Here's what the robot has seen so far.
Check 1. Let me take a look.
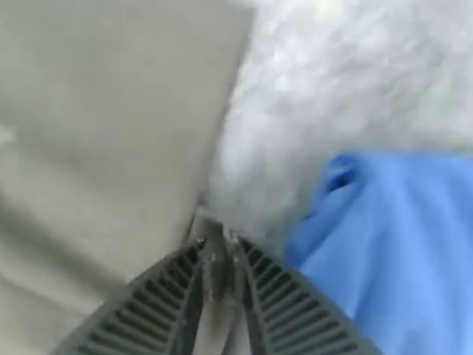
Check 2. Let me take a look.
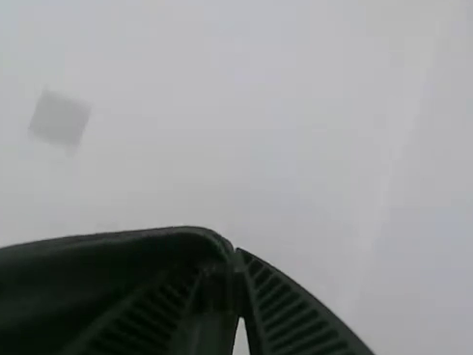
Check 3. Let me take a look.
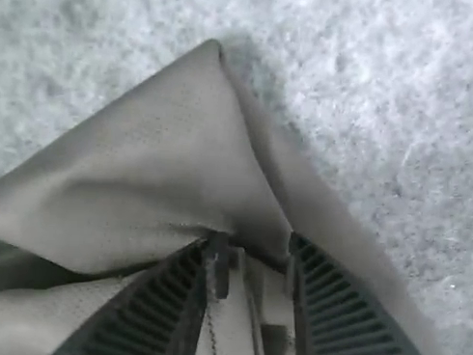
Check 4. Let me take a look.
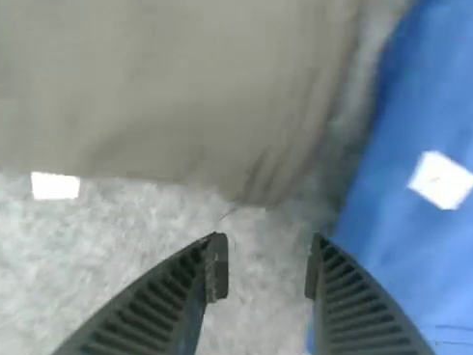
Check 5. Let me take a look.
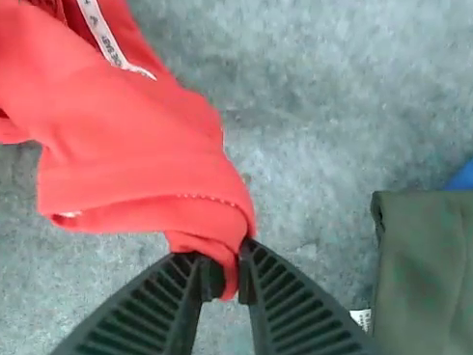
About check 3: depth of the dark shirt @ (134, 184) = 13.0 centimetres
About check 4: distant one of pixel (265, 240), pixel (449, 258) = pixel (265, 240)
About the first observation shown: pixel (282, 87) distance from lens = 14.0 centimetres
